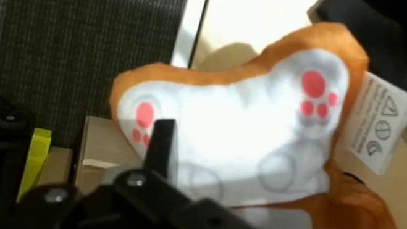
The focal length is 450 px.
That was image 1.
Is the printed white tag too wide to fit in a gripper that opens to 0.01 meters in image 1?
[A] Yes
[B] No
A
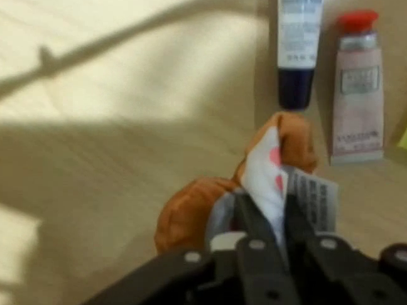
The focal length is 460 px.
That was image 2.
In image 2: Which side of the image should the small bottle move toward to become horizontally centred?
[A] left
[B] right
A
